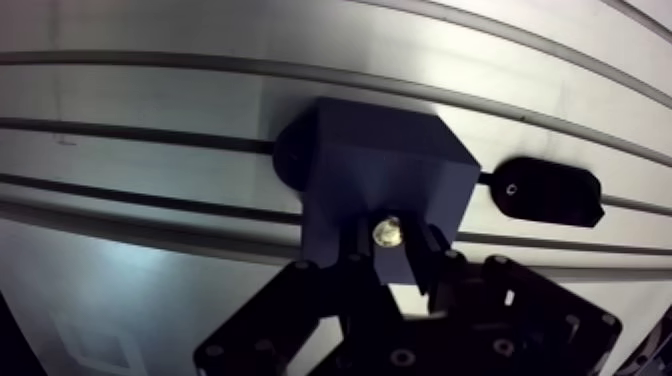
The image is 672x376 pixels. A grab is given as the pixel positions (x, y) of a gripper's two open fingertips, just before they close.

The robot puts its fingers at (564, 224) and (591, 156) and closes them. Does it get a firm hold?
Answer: Yes

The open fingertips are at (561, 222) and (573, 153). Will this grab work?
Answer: Yes

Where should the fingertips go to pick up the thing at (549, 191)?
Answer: [[549, 229], [560, 145]]

